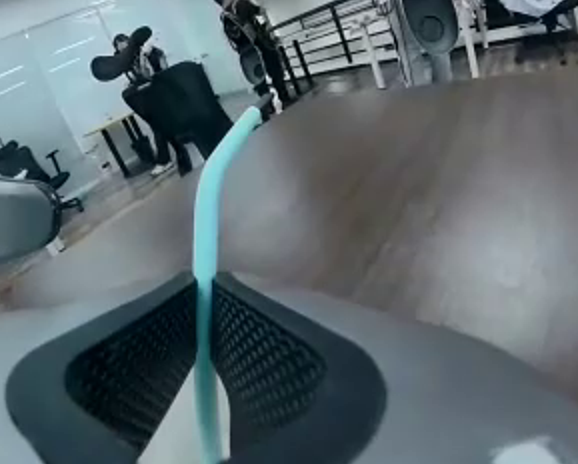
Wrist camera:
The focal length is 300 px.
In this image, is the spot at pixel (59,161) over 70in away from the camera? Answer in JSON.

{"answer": true}

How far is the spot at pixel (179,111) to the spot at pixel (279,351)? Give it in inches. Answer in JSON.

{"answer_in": 50.2}

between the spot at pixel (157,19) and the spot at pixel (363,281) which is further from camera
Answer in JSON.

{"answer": "spot at pixel (157,19)"}

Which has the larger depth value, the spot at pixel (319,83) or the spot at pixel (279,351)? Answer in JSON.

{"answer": "spot at pixel (319,83)"}

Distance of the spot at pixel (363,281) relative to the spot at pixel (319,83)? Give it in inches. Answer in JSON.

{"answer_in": 159.4}

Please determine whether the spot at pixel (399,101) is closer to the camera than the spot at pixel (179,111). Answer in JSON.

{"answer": true}

